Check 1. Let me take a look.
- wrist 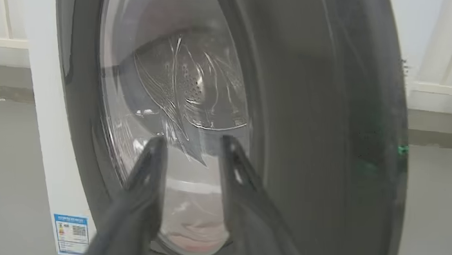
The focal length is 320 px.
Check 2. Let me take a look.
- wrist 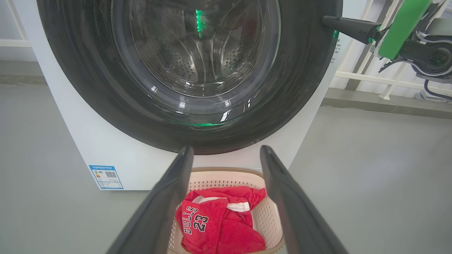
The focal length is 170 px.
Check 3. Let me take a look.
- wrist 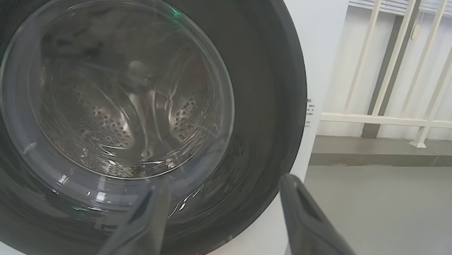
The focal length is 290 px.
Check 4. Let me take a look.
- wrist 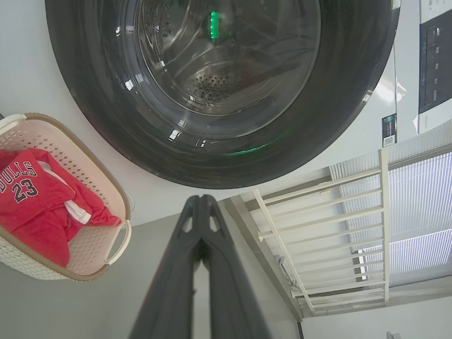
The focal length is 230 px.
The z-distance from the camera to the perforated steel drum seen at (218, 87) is 0.47 m.
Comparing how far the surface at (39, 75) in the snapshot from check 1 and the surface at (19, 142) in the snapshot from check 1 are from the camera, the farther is the surface at (19, 142) in the snapshot from check 1.
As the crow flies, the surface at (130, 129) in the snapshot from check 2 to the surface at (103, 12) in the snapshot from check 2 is 0.22 m.
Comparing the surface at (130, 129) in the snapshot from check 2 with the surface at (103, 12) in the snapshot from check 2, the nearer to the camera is the surface at (103, 12) in the snapshot from check 2.
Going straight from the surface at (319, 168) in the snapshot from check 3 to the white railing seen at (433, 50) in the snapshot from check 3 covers 1.03 m.
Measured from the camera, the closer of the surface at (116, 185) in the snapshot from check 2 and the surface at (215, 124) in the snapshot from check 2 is the surface at (215, 124) in the snapshot from check 2.
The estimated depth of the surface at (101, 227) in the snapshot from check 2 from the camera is 0.49 m.
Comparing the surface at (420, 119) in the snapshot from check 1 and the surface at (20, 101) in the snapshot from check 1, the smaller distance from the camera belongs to the surface at (20, 101) in the snapshot from check 1.
